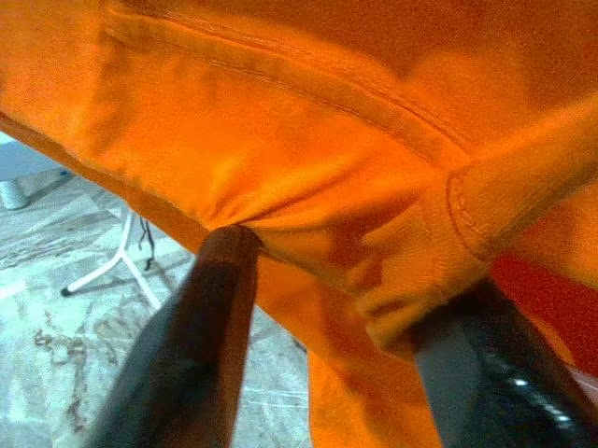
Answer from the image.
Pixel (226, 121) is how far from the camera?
Around 9.5 centimetres.

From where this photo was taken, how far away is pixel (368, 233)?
Close to 7.8 centimetres.

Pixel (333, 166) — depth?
7.7 centimetres.

